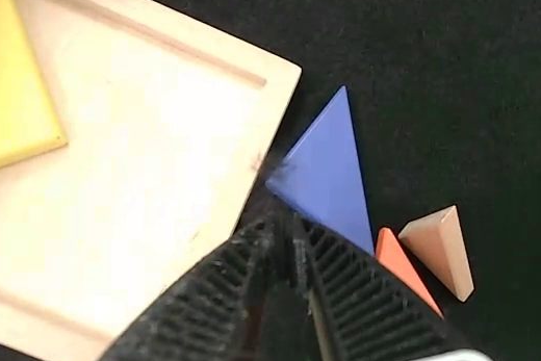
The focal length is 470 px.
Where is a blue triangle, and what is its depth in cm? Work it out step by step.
Position in the image: (317, 180)
Edges: (268, 186), (359, 170)
Size in the image = √((359 − 268)² + (186 − 170)²) = 92 px
Physical size ≈ 3.3 cm
Distance from the camera = focal length × physical size / size in the image = 470 × 3.3 / 92 = 16.9 cm
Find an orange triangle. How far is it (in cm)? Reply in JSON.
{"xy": [391, 256], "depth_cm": 16.4}
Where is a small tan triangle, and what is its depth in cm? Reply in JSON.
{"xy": [433, 235], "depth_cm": 15.2}
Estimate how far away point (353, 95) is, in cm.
18.7
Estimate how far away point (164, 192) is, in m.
0.17
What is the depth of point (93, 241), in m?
0.16
